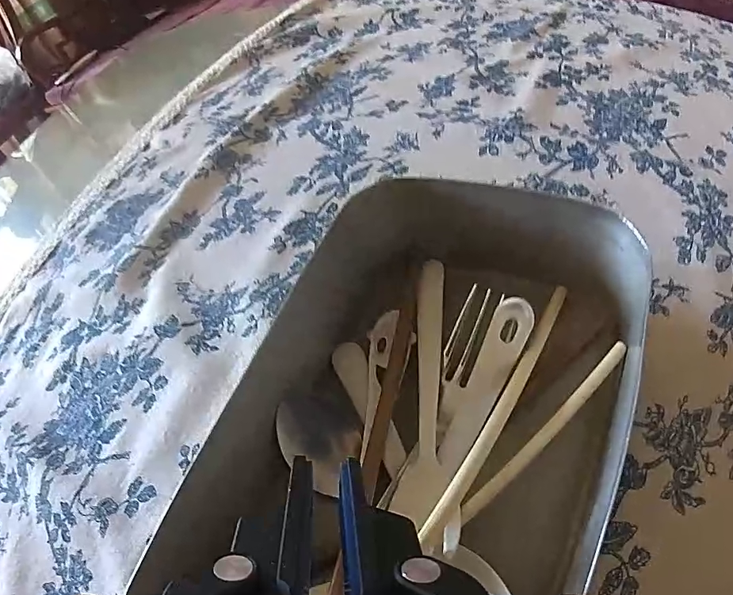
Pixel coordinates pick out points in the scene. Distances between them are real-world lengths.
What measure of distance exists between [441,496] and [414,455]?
0.02 meters

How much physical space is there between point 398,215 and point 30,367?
26.3 cm

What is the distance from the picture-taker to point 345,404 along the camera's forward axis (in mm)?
194

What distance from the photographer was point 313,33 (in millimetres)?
496

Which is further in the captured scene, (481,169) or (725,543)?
(481,169)

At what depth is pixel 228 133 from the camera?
0.38 m

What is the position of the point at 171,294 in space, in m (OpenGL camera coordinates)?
(-0.116, 0.004, -0.276)

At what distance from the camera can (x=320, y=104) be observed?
381mm

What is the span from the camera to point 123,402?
235 millimetres

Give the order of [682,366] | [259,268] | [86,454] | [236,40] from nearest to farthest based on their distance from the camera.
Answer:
1. [682,366]
2. [86,454]
3. [259,268]
4. [236,40]

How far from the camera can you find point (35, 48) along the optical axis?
120.6cm

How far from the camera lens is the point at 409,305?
0.715ft

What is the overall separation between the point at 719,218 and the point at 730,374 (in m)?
0.10

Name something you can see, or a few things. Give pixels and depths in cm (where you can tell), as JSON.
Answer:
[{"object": "brown wooden chopstick", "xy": [391, 390], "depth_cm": 19.0}, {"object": "metal tray", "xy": [631, 326]}]

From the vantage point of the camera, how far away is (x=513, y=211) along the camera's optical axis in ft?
0.63

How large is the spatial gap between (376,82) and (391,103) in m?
0.04

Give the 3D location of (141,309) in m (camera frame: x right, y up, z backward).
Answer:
(-0.137, -0.005, -0.277)
